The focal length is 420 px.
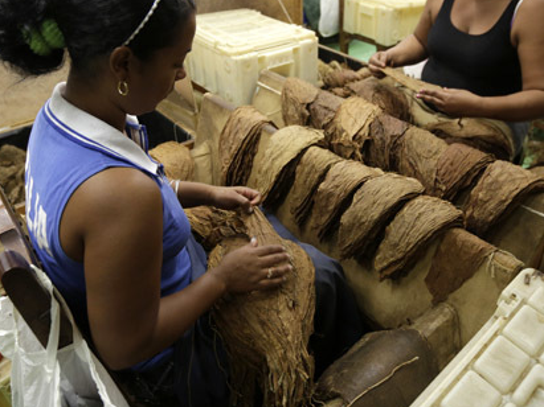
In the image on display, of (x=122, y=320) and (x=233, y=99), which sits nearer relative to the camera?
(x=122, y=320)

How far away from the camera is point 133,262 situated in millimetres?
938

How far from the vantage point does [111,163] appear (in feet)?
3.13

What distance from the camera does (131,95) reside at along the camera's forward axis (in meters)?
1.04

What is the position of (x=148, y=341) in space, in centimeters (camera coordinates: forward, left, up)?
(106, 29, -32)

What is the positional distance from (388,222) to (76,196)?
99 centimetres

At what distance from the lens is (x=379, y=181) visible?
58.4 inches

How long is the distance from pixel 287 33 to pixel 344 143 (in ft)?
3.90

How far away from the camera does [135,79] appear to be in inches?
39.9

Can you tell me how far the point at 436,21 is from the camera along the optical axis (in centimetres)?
203

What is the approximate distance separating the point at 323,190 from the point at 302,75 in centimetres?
137

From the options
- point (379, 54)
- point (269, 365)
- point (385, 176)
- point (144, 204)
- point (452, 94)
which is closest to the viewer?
point (144, 204)

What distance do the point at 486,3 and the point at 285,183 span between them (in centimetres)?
122

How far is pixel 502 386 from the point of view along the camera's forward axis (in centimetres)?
87

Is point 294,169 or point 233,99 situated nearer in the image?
point 294,169

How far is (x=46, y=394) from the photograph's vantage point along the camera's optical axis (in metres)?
1.04

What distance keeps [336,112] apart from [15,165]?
2.19 meters

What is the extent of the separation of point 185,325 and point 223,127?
132cm

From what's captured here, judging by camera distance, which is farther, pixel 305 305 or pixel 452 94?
pixel 452 94

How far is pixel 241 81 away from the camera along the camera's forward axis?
8.13 ft

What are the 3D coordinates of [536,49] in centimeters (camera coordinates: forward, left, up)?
(166, -112, 65)

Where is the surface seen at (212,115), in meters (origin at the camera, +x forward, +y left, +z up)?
(2.31, 0.32, 0.49)

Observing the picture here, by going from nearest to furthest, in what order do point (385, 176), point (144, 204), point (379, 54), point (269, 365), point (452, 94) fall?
point (144, 204), point (269, 365), point (385, 176), point (452, 94), point (379, 54)
